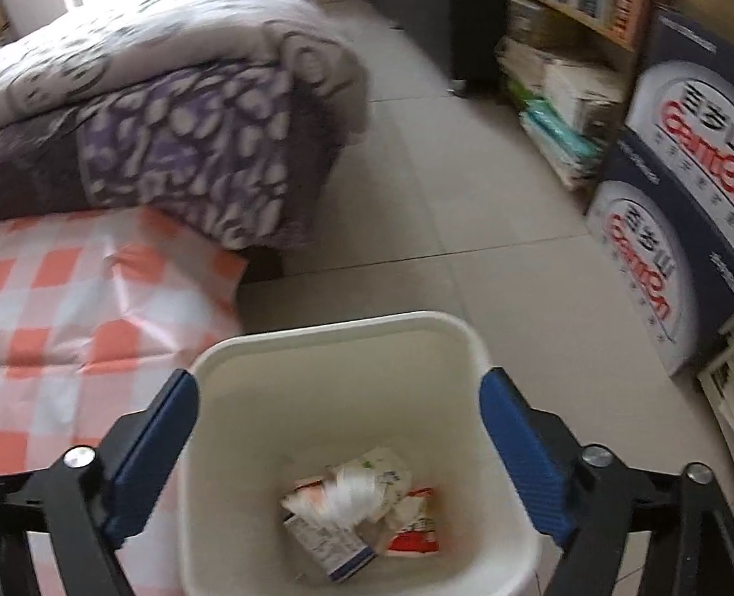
> Camera-to-bin near (270, 352) range? Answer in cm. Reply in plain English.
It's 31 cm away.
> Work out how far the surface at (298, 413) is from the camera's viewpoint. Answer in cm. Reply in plain English.
About 39 cm from the camera.
> Distance of the white crumpled wad near (351, 492) from the lens? Answer in cm. Reply in plain English.
Around 40 cm.
> Distance of the surface at (419, 280) from the lens? Answer in cm. Reply in plain English.
The depth is 67 cm.
> Figure out the depth difference between the surface at (211, 274) and the closer surface at (458, 532)
Answer in cm. Reply in plain English.
Around 8 cm deeper.
> How far apart, point to point, are the white crumpled wad near (351, 492) and the surface at (544, 217)? Answer in cm. Reply in plain English.
Close to 64 cm.
> Report the depth value at the surface at (71, 75). Answer in cm. Reply in plain English.
Depth: 39 cm.
> The surface at (366, 266) is how far from the camera? Answer in cm. Reply in plain English.
Around 69 cm.
